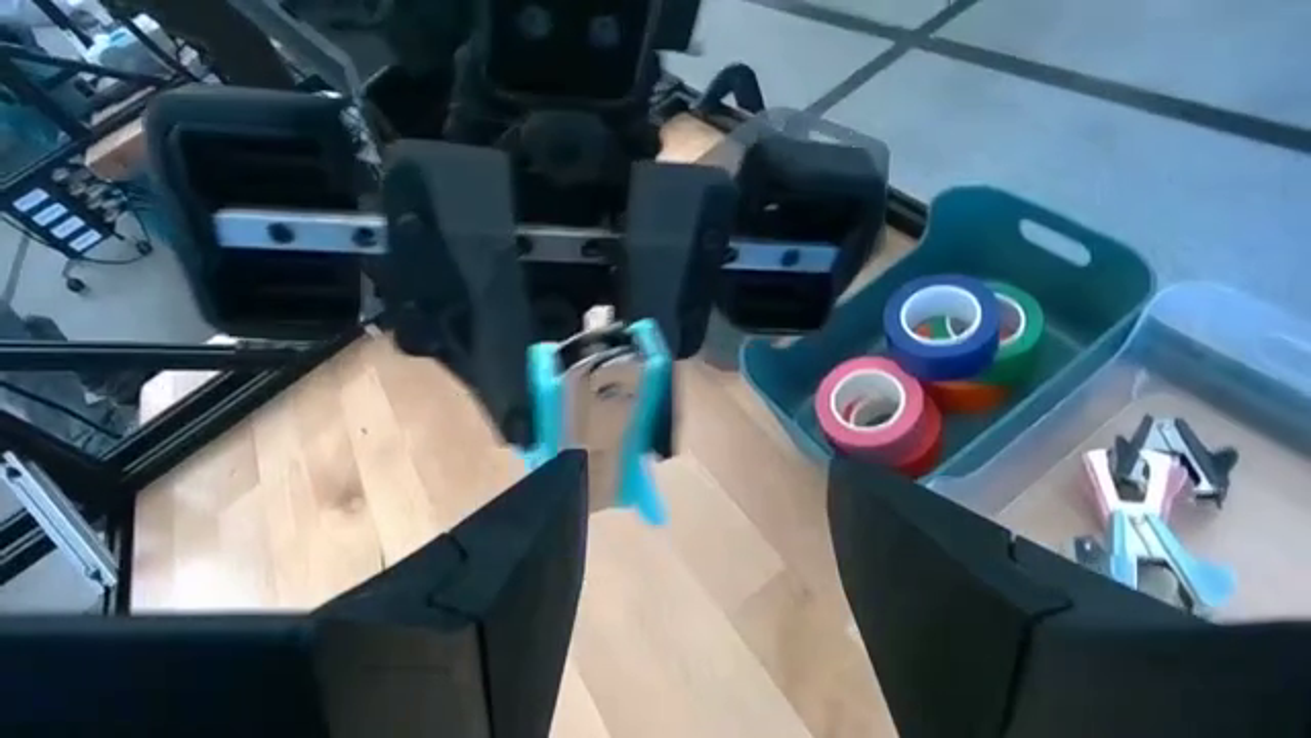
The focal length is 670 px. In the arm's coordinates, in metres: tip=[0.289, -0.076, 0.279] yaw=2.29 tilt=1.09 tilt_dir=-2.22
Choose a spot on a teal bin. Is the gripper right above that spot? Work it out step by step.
Teal bin: pixel (1066, 257)
Going straight down, the gripper lands: below the picture
Error right in the picture ≈ 0.159 m
Error up in the picture ≈ 0.247 m
Picture right, in the arm's axes = (cos(yaw), sin(yaw)) = (cos(2.29), sin(2.29)) = (-0.659, 0.752)
Picture up, in the arm's axes = (-sin(yaw), cos(yaw)) = (-0.752, -0.659)
Move = error right * picture right + error up * picture up = 0.159 * (-0.659, 0.752) + 0.247 * (-0.752, -0.659) = (-0.291, -0.043) m
Target = tip + move = (0.289, -0.076) + (-0.291, -0.043) = (-0.002, -0.119) m
Distance to move = sqrt((-0.291)^2 + (-0.043)^2) = 0.294 m
Lined up (within 0.02 m)? 0.294 >= 0.02, so no
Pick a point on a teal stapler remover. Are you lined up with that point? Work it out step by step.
Teal stapler remover: pixel (593, 402)
Going straight down, the gripper lands: below the picture
Error right in the picture ≈ -0.019 m
Error up in the picture ≈ 0.014 m
Picture right, in the arm's axes = (cos(yaw), sin(yaw)) = (cos(2.29), sin(2.29)) = (-0.659, 0.752)
Picture up, in the arm's axes = (-sin(yaw), cos(yaw)) = (-0.752, -0.659)
Move = error right * picture right + error up * picture up = -0.019 * (-0.659, 0.752) + 0.014 * (-0.752, -0.659) = (0.002, -0.024) m
Target = tip + move = (0.289, -0.076) + (0.002, -0.024) = (0.291, -0.100) m
Distance to move = sqrt(0.002^2 + (-0.024)^2) = 0.024 m
Lined up (within 0.02 m)? 0.024 >= 0.02, so no
